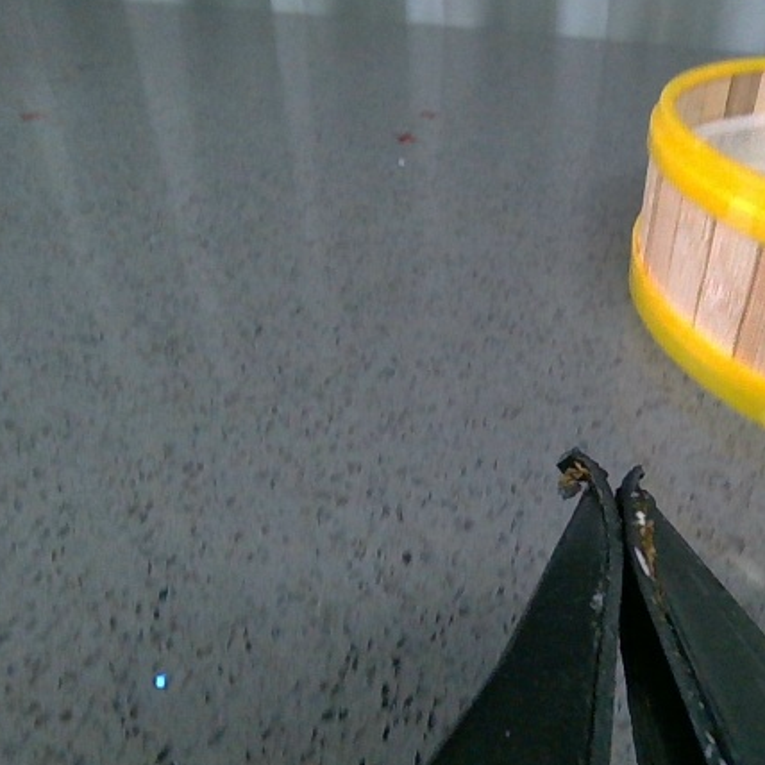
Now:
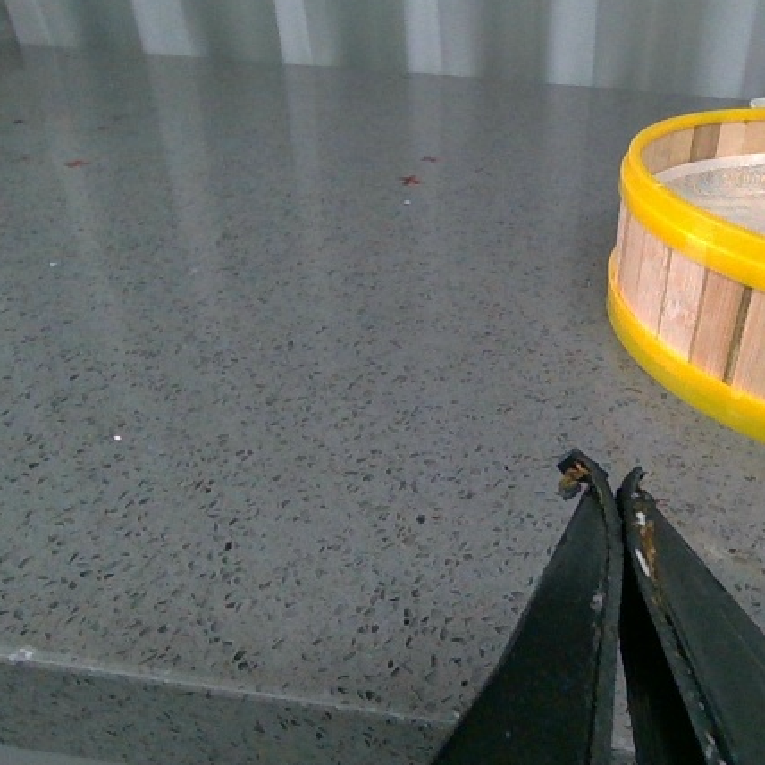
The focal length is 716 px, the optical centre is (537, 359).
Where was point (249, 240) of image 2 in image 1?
[220, 204]
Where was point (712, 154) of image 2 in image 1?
[750, 109]
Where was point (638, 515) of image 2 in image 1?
on the gripper
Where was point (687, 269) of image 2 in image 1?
[735, 243]
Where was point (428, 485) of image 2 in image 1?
[416, 511]
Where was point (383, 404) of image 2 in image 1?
[365, 405]
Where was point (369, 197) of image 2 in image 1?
[358, 156]
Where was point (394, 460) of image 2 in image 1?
[376, 477]
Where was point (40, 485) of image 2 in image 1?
out of view
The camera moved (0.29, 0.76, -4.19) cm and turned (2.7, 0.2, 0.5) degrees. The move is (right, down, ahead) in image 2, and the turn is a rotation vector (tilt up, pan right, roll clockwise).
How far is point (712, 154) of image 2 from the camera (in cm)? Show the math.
Same point in image 1: (750, 109)
Lens distortion: small
Without the rotation = (750, 109) rotated by (-2.7, -0.2, -0.5) degrees = (742, 145)
Shift in x = 742 − 712 = 30 px
Pixels from centre = 742 − 537 = 205 px
Depth = (focal length × move right − pixels from centre × move ahead) / shift = (716 × 0.29 − 205 × (-4.19)) / 30 = (207.64 − (-858.95)) / 30 = 1066.59 / 30 = 35.6 cm
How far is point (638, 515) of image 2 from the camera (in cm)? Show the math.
Same point in image 1: it moves with the camera, so can't triangulate
Depth by eye ≈ 8.9 cm
